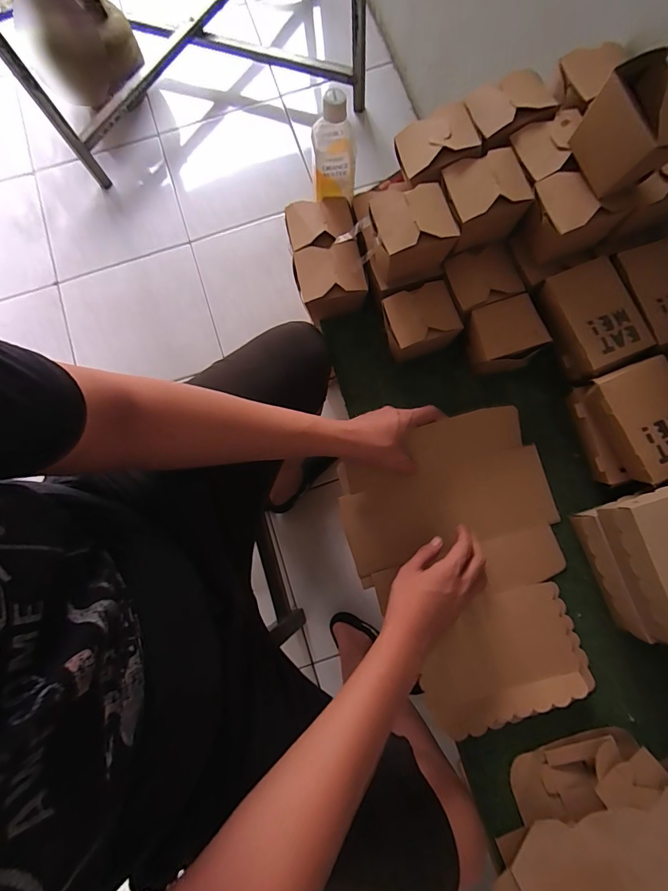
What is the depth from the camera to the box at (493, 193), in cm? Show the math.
Edges: (451, 209), (530, 184)
Physical span across the view ≈ 11.1 cm
Span in the image = √((530 - 451)² + (209 - 184)²) = 83 px
Focal length ≈ 400 px
Distance from the camera = focal length × physical span / span in the image = 400 × 11.1 / 83 = 53.5 cm
